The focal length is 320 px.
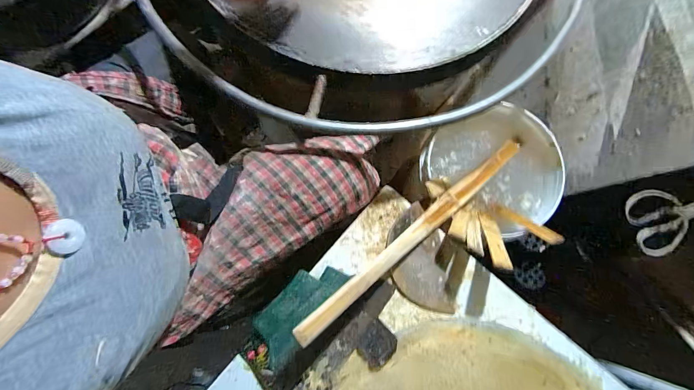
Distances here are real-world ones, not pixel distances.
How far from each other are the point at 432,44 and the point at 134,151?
43.6 centimetres

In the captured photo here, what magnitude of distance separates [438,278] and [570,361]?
264mm

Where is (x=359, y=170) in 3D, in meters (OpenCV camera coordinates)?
(0.021, -0.041, 0.545)

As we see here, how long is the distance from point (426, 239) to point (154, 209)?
18.02 inches

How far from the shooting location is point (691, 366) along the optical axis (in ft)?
2.722

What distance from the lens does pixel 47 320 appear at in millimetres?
211

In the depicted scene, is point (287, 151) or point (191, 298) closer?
point (191, 298)

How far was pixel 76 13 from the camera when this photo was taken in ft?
2.295

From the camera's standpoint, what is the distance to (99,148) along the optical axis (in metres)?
0.252

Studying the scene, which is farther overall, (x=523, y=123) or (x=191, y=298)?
(x=523, y=123)

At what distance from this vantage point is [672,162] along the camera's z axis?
0.547 meters

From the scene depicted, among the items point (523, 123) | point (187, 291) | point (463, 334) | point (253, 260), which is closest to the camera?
point (187, 291)

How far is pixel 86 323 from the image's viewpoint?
23.0 centimetres

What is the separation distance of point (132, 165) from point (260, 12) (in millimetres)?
345

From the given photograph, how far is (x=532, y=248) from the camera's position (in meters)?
0.862

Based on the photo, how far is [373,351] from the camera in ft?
1.801

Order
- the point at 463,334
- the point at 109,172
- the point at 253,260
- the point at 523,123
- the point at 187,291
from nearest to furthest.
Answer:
the point at 109,172, the point at 187,291, the point at 253,260, the point at 463,334, the point at 523,123

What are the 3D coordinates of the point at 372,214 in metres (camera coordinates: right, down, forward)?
(0.049, 0.038, 0.617)

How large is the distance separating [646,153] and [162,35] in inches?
33.80

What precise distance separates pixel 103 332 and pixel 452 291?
52.2 centimetres

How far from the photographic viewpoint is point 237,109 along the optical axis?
2.258 ft

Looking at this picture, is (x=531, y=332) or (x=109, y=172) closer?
(x=109, y=172)

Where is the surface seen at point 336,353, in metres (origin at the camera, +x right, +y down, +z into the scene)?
(-0.019, 0.277, 0.563)
